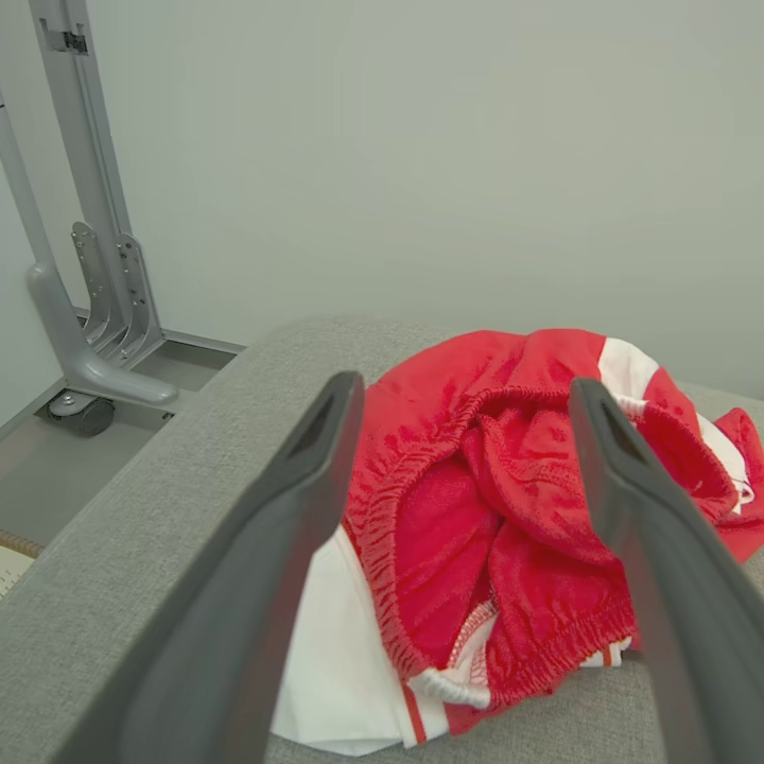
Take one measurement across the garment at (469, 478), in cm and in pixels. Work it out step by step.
True size ~ 14.4 cm
Edges: (415, 355), (559, 681)
Size in the image = sqrt((559 - 415)**2 + (681 - 355)**2) = 356 px
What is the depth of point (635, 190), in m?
0.56
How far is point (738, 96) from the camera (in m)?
0.50
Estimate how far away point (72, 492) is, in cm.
64.7
